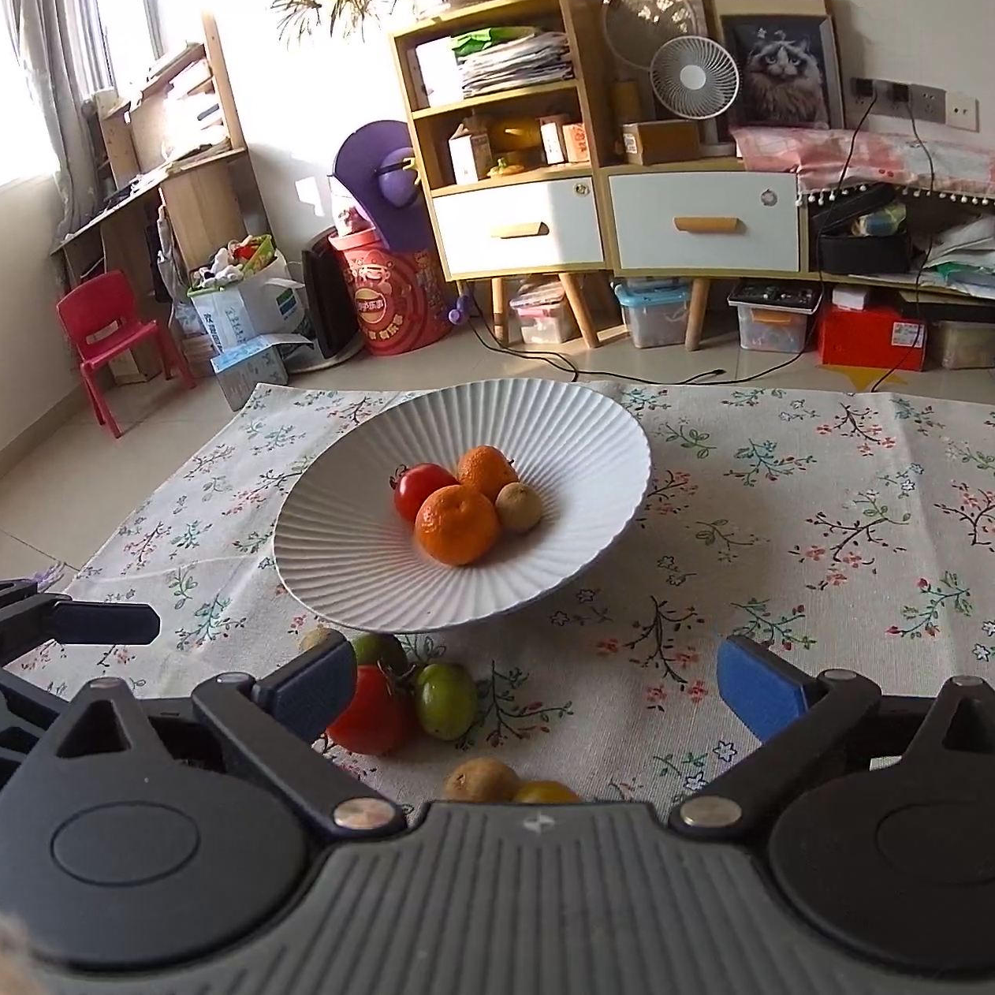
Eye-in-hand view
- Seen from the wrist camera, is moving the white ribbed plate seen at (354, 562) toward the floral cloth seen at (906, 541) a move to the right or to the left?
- right
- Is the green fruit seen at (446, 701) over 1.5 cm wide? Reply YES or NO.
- YES
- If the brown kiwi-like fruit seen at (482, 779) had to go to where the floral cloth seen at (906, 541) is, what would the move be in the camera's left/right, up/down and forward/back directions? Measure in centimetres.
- 21.4 cm right, 8.1 cm up, 6.7 cm forward
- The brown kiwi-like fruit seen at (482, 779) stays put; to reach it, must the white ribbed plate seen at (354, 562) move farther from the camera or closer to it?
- closer
